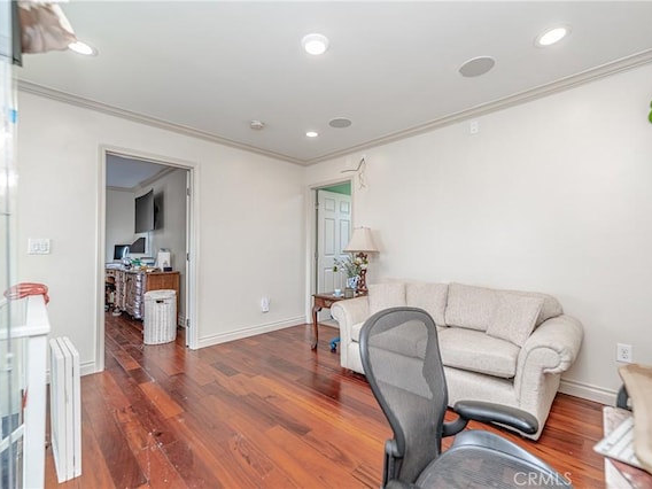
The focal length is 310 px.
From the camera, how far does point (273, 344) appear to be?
3.77 metres

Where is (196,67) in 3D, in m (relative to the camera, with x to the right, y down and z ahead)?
(-0.97, -1.34, 2.34)

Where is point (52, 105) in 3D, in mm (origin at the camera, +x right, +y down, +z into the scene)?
(-2429, -1240, 2791)

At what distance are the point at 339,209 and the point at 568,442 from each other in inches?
167

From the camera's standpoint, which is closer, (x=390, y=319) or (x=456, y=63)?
(x=390, y=319)

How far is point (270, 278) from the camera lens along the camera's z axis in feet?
14.5

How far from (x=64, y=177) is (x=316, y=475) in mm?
3218

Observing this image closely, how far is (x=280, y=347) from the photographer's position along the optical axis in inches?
145

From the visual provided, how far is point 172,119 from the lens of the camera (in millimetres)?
3312

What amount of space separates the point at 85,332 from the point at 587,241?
4.45 m

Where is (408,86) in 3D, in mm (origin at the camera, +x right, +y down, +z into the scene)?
(698, -1335, 2574)

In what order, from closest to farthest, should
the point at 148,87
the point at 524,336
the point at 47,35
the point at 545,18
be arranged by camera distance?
1. the point at 47,35
2. the point at 545,18
3. the point at 524,336
4. the point at 148,87

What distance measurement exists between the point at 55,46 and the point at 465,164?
10.2 feet

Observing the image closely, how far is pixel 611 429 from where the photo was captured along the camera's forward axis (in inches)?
35.0

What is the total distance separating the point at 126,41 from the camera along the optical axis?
2064 millimetres

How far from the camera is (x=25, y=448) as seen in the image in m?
1.06

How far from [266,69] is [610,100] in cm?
262

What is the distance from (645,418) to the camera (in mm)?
810

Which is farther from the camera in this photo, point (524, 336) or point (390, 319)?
point (524, 336)

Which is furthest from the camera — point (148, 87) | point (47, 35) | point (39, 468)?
point (148, 87)

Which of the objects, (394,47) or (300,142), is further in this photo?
(300,142)

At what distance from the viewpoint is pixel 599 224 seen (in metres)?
2.31

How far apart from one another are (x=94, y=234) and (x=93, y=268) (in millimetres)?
321
